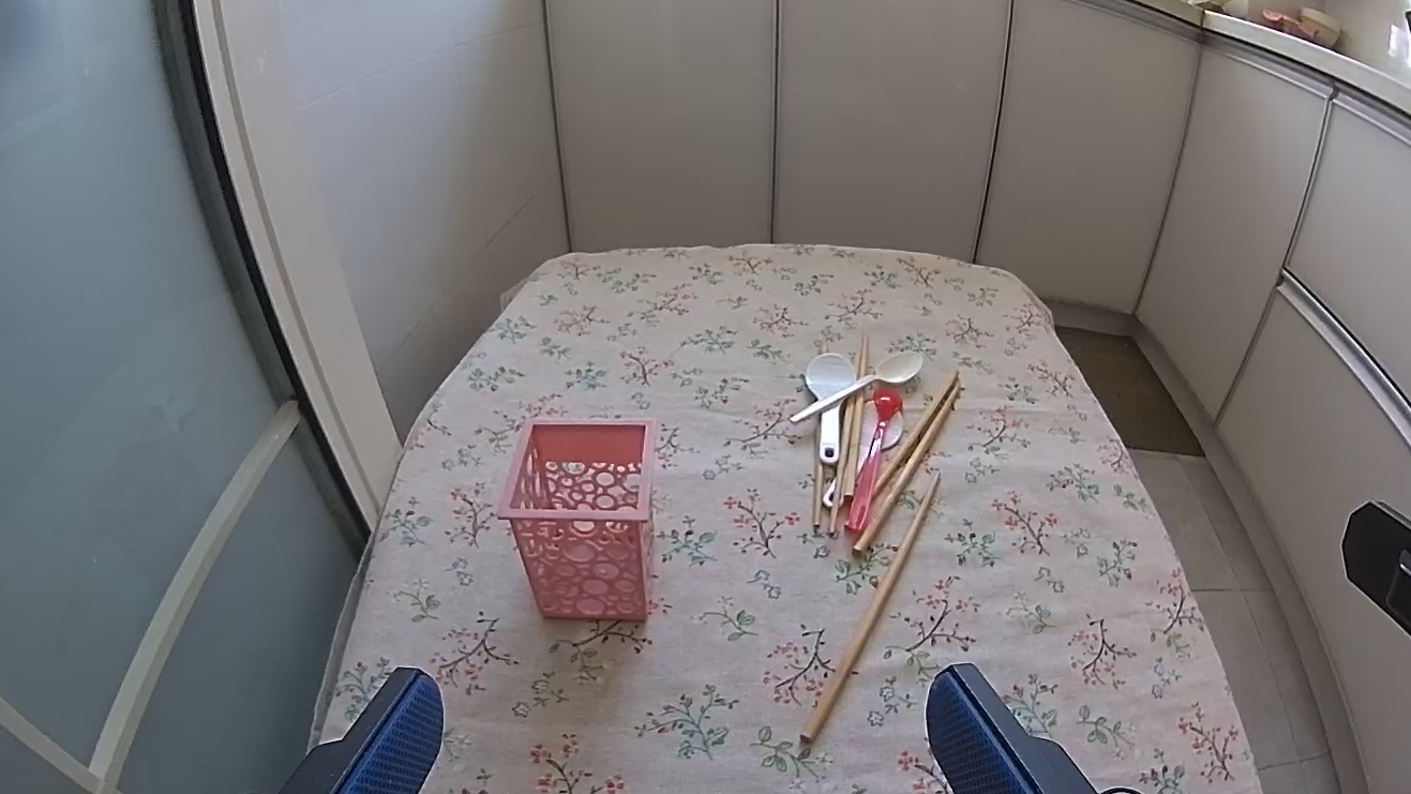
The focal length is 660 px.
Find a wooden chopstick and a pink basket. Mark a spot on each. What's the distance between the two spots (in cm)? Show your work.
Wooden chopstick: pixel (876, 611), depth ≈ 39.6 cm
Pink basket: pixel (567, 553), depth ≈ 35.5 cm
Gap across the image ≈ 18.8 cm
Depth gap = 39.6 − 35.5 = 4.1 cm
Straight-line distance = √(gap across the image² + depth gap²) = √(18.8² + 4.1²) = 19.2 cm
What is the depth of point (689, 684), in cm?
37.1
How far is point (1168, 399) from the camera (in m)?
1.079
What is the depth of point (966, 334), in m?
0.631
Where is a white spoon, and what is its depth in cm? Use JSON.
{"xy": [900, 370], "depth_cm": 58.2}
